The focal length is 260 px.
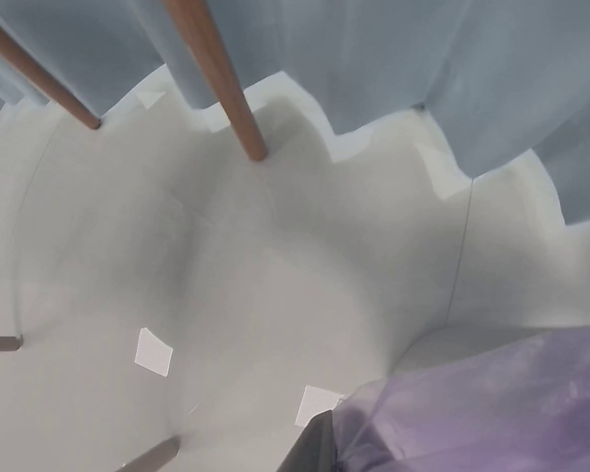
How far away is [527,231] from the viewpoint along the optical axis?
296 mm

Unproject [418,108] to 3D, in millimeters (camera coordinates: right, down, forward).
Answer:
(184, -205, 363)

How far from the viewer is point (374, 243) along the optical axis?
314 millimetres

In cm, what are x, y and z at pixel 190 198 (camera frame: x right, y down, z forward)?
(-14.5, -5.4, 35.7)

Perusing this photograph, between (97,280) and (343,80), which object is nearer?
(343,80)

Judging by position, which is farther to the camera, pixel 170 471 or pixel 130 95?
pixel 130 95

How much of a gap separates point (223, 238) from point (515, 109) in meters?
0.353

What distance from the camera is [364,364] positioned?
0.907 ft

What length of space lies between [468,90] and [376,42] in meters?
0.119

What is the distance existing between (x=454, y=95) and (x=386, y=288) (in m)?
0.251

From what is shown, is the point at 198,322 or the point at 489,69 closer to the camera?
the point at 489,69

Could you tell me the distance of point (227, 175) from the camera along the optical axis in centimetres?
36.0

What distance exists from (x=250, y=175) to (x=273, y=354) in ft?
0.769

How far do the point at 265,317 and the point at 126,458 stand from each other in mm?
316

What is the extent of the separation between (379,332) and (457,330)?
0.343 ft

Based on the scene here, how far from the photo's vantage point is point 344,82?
0.806ft

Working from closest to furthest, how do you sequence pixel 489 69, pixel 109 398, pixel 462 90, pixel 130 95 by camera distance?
1. pixel 489 69
2. pixel 462 90
3. pixel 109 398
4. pixel 130 95

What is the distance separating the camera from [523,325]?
261 mm

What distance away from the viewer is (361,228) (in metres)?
0.321

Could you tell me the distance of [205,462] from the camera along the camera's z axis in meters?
0.259

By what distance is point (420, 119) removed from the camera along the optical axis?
1.179 feet

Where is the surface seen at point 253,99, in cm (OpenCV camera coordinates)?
(-6.8, -21.4, 39.4)

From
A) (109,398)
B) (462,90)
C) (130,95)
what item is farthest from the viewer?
(130,95)
